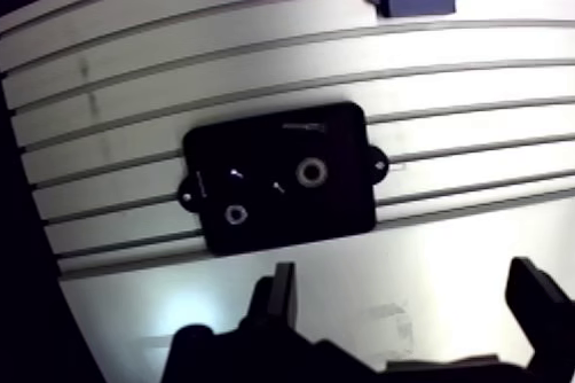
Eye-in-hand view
how wide would u say the black tray is
Report lengths in centimetres. Maybe 15.3 centimeters.
What is the length of the black tray at its widest or tallest, whichever is longer (centimetres)? Approximately 24.3 centimeters.
how far is the black tray seen at (336, 212) from the bearing seen at (310, 173) in real life
Report lengths in centimetres. Around 5.4 centimeters, point to point.
How far does the bearing lie from the point of view of this shot (centimetres)? Depth: 48.7 centimeters.
